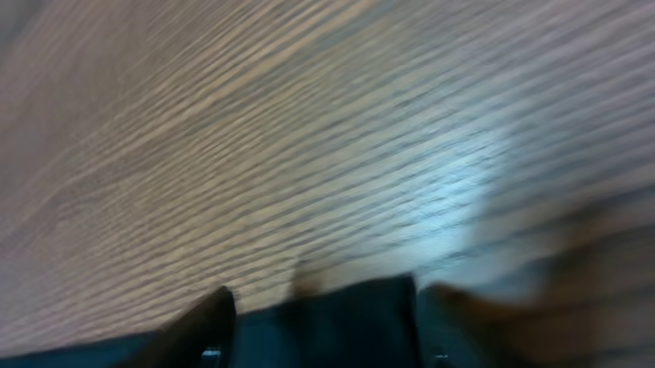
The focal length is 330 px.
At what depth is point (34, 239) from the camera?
21.6cm

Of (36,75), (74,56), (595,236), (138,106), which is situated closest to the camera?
(595,236)

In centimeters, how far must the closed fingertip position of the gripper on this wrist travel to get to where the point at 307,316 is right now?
2.7

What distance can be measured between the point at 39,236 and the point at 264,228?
18.2 cm

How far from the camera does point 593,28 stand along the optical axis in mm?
88

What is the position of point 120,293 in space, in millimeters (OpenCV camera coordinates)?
(-105, 57, 168)

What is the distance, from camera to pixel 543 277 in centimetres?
8.7

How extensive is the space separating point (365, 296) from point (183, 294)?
0.09 meters

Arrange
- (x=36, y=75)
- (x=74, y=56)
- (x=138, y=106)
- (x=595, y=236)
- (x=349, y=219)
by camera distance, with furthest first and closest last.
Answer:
(x=36, y=75), (x=74, y=56), (x=138, y=106), (x=349, y=219), (x=595, y=236)

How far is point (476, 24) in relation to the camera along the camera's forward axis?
102 mm

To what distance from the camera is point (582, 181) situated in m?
0.09

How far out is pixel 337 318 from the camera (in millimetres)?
113

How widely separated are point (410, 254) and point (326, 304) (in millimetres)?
35

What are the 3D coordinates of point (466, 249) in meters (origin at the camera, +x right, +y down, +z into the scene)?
(0.041, 0.020, 0.097)

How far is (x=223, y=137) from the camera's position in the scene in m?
0.15

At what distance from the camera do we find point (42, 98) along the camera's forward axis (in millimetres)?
231

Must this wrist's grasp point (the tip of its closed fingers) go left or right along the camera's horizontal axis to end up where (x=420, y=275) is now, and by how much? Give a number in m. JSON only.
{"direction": "right", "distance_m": 0.029}

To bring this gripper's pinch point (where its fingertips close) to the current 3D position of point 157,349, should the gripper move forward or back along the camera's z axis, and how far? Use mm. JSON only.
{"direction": "back", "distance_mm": 35}

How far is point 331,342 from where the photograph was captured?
0.370 ft

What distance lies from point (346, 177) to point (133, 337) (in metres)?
0.13

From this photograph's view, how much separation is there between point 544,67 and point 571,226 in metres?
0.04

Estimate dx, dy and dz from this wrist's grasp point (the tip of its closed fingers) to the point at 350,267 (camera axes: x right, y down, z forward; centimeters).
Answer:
(0.9, -0.6, 1.8)

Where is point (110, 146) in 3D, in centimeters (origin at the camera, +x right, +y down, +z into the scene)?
(-12.2, -2.0, 18.7)

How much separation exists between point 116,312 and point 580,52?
218mm

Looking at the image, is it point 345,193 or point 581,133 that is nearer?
point 581,133

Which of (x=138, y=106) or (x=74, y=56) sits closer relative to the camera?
(x=138, y=106)

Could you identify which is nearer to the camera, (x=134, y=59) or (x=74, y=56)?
(x=134, y=59)
